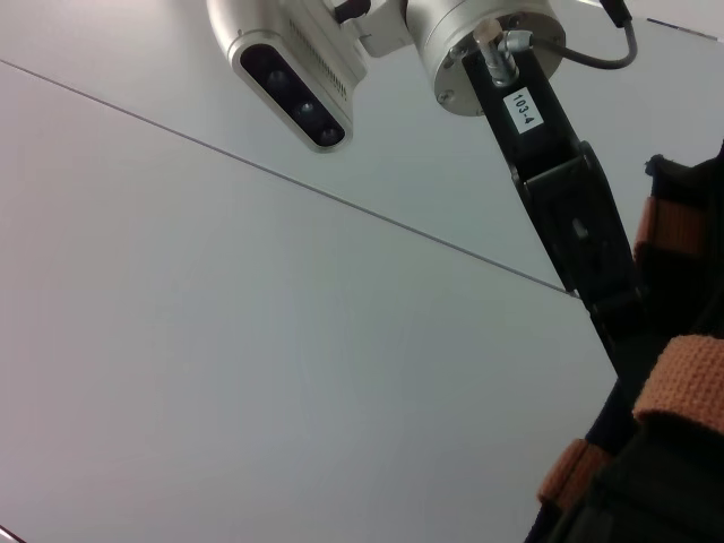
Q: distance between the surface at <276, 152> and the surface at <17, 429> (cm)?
33 cm
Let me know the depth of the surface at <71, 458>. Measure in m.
0.51 m
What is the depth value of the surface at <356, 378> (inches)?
21 in
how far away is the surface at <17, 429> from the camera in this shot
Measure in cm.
52 cm
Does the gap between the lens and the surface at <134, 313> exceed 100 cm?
no
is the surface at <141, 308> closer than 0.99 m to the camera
yes
